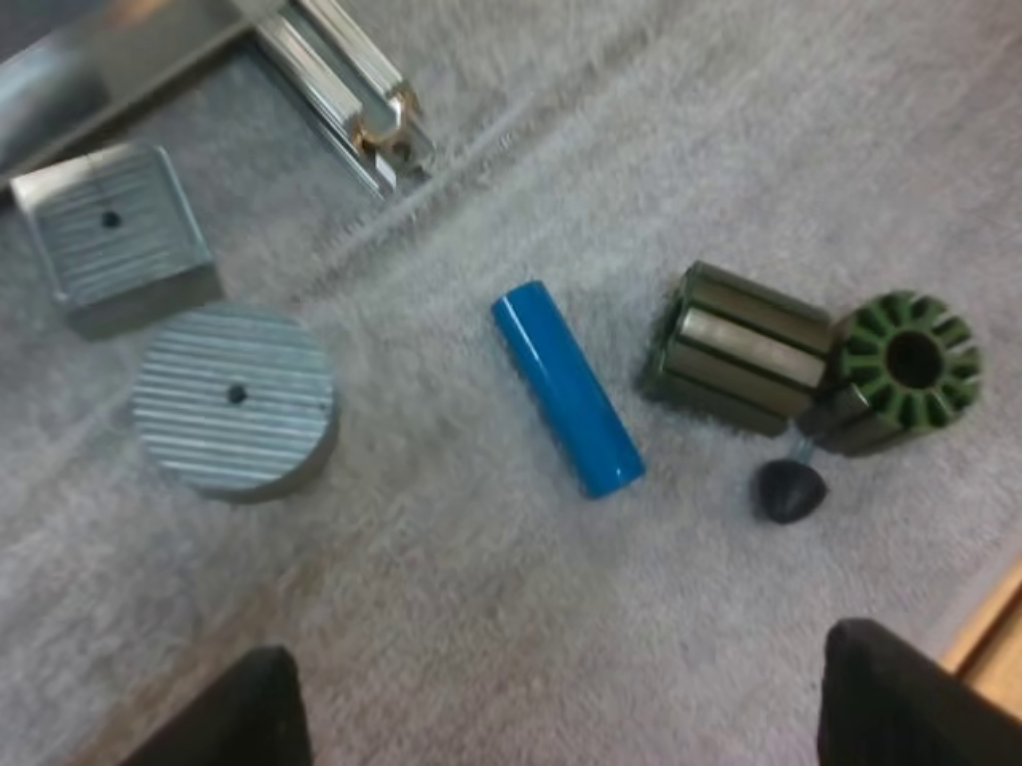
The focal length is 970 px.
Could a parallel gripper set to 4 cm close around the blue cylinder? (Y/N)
Y

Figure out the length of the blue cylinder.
6.4 cm

